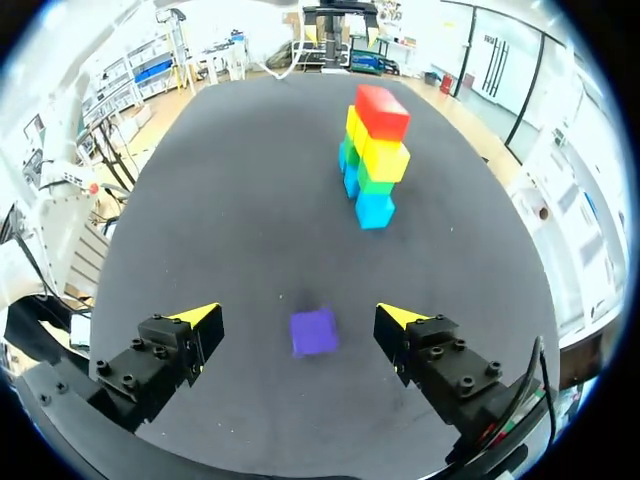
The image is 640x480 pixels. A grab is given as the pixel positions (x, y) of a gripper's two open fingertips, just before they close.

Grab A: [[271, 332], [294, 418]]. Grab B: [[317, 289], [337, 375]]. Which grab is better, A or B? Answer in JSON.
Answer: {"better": "B", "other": "misses"}

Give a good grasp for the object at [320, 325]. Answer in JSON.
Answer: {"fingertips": [[279, 336], [345, 332]]}

